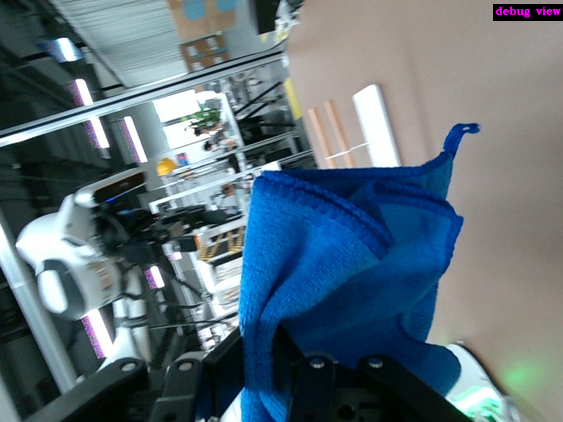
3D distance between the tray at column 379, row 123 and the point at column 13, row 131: 45.2 inches
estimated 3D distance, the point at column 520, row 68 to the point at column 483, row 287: 15.1 inches
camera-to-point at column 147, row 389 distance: 4.1 inches
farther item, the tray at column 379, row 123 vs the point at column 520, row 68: the tray at column 379, row 123
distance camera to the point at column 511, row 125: 17.5 inches
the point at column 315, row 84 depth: 41.7 inches
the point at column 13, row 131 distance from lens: 43.2 inches
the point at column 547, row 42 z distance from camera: 14.4 inches
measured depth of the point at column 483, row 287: 24.2 inches
